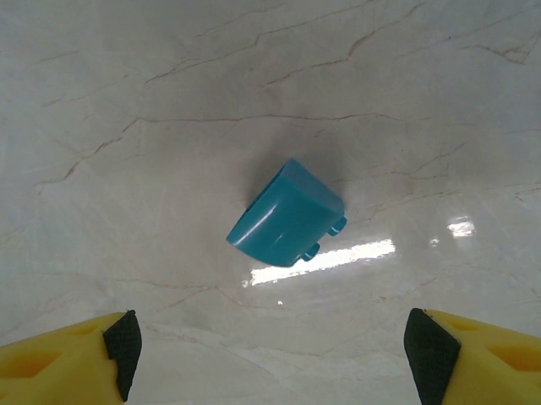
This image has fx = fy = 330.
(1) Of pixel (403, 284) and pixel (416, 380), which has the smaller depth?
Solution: pixel (416, 380)
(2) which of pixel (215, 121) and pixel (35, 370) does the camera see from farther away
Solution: pixel (215, 121)
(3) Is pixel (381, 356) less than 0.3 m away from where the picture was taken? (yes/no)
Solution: yes
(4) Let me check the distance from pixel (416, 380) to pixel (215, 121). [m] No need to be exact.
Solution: 0.11
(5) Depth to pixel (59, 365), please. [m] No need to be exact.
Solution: 0.06
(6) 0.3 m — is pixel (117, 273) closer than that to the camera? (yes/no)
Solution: yes
